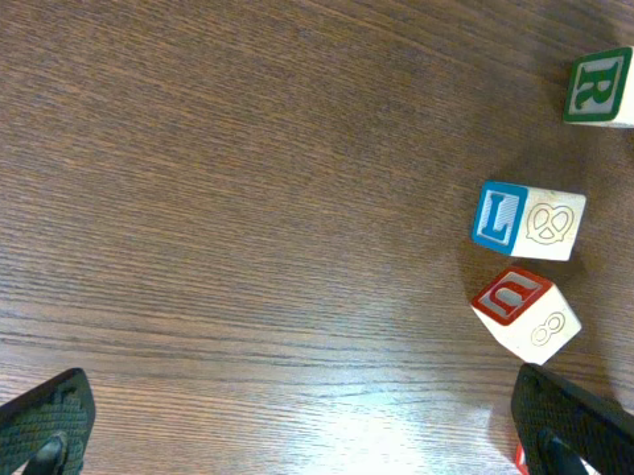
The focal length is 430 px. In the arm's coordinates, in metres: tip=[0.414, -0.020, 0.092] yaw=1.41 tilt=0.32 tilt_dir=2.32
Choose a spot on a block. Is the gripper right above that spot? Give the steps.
Block: at (626, 79)
Going straight down, the gripper lands at: (259, 269)
Gap right in the image ≈ 0.149 m
Gap up in the image ≈ 0.083 m
Image right, in the arm's axes = (cos(yaw), sin(yaw)) = (cos(1.41), sin(1.41)) = (0.160, 0.987)
Image up, in the arm's axes = (-sin(yaw), cos(yaw)) = (-0.987, 0.160)
Move = gap right × image right + gap up × image up = 0.149 × (0.160, 0.987) + 0.083 × (-0.987, 0.160) = (-0.058, 0.160) m
Goal = tip + move = (0.414, -0.020) + (-0.058, 0.160) = (0.356, 0.140) m
Length of the move = √((-0.058)² + 0.160²) = 0.170 m
Lined up (within 0.02 m)? 0.170 ≥ 0.02, so no
